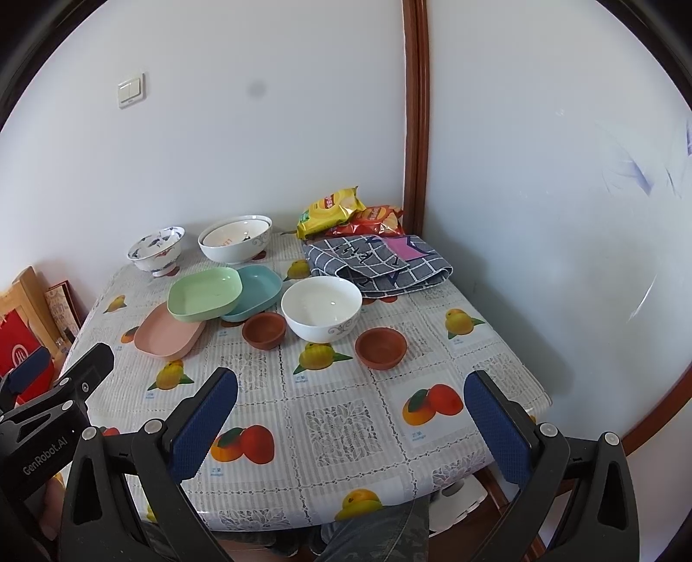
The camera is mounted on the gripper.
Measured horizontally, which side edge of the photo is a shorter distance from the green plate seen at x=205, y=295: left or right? left
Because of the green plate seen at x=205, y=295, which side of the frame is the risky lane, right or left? left
